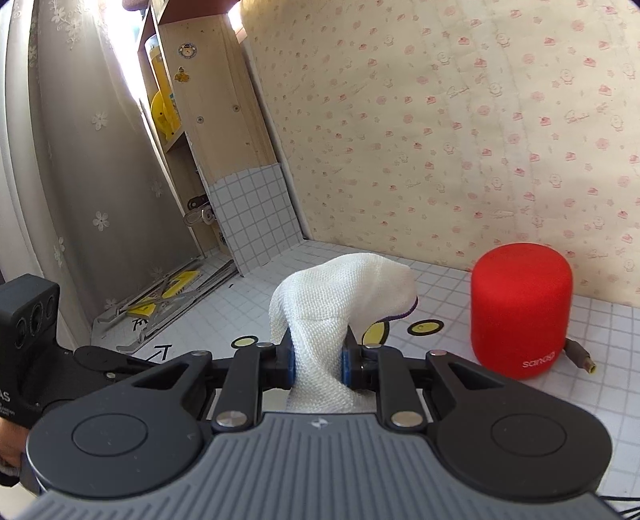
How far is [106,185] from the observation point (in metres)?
0.46

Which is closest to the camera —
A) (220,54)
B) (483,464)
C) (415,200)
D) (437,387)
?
(483,464)

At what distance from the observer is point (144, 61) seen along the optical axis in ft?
1.48

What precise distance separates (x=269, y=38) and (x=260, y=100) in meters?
0.12

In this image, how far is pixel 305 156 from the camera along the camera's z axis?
43.0cm

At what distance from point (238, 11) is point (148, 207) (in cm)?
42.1

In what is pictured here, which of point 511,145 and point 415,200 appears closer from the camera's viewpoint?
point 511,145

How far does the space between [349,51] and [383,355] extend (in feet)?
1.05

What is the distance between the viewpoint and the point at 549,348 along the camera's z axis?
0.486ft

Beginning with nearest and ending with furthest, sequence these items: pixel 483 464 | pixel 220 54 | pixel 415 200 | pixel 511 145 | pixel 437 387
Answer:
pixel 483 464 < pixel 437 387 < pixel 511 145 < pixel 415 200 < pixel 220 54

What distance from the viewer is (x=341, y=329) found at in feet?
0.37

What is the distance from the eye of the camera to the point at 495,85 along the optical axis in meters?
0.19

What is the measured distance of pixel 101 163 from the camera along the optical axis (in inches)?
17.04

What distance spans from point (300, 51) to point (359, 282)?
1.120 feet

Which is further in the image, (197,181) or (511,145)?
(197,181)

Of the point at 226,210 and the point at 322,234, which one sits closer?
the point at 226,210

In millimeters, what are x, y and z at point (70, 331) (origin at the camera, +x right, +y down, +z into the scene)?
(-378, 105, 321)

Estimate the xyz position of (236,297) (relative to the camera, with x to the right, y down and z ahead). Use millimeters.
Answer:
(-125, 52, 425)

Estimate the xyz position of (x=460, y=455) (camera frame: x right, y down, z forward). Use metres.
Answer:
(0.026, 0.036, 0.043)

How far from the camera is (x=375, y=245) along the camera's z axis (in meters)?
0.42

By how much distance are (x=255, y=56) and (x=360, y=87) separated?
0.22 metres

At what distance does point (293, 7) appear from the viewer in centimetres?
28.7

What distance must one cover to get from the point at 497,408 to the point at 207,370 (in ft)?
0.26
